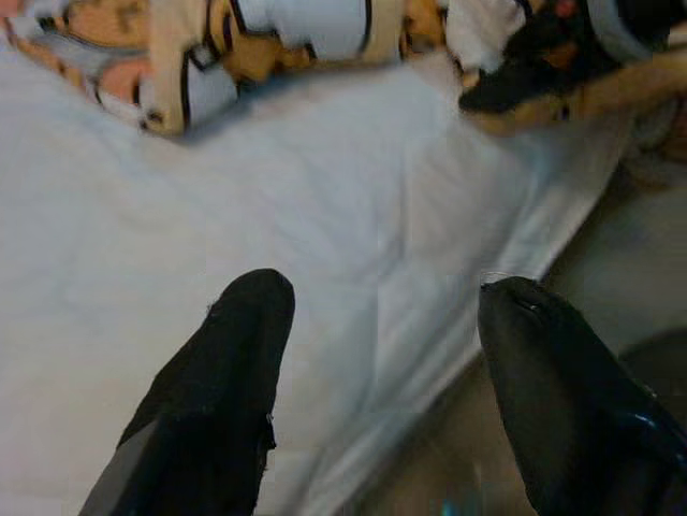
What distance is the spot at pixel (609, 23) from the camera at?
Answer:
About 0.238 m
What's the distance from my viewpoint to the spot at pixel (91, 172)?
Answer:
About 0.340 m
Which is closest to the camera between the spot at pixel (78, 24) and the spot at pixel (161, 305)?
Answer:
The spot at pixel (161, 305)
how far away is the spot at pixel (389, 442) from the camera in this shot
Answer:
About 0.327 m
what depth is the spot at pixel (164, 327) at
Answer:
About 0.273 m
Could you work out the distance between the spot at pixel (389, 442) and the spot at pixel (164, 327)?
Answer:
About 0.183 m
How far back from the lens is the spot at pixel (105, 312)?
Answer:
About 0.279 m
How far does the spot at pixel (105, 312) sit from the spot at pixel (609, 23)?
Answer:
About 0.345 m
